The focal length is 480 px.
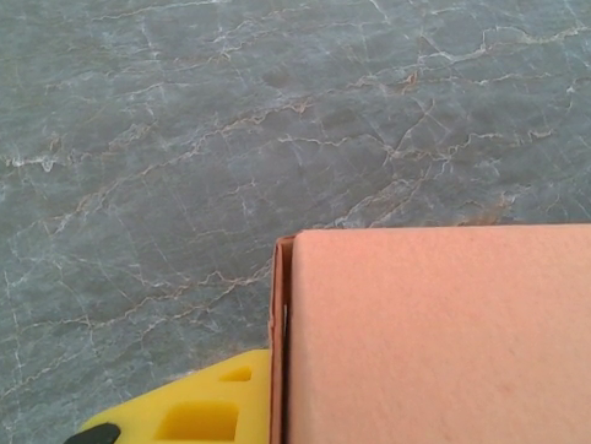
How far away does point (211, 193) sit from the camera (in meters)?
0.22

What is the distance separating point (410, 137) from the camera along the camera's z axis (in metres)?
0.25

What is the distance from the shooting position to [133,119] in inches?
9.27

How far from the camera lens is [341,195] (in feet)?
0.76

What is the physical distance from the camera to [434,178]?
0.24m

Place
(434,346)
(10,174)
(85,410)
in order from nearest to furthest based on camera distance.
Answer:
(434,346), (85,410), (10,174)

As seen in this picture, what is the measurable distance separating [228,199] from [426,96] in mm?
126

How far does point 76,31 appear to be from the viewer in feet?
0.84

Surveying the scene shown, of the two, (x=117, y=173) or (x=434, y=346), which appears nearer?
(x=434, y=346)

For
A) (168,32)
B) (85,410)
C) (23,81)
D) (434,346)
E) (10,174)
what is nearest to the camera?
(434,346)

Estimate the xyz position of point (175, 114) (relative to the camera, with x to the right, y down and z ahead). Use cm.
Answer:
(-6.0, -5.4, 23.9)

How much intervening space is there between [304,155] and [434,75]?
0.10 meters

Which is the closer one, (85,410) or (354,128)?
(85,410)

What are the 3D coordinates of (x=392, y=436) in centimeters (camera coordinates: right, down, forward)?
(1.0, 2.2, 5.2)

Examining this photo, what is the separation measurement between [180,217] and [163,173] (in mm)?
25

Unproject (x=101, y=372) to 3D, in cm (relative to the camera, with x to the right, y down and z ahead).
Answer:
(-7.4, 5.7, 18.5)

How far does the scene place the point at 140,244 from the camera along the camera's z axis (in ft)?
0.68

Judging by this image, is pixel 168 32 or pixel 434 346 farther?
pixel 168 32

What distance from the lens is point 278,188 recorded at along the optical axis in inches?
9.00

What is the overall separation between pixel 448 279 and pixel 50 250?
0.19 metres

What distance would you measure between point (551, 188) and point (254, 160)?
15.1 centimetres

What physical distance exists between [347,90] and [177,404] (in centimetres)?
21.7

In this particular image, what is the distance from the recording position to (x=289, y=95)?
254mm
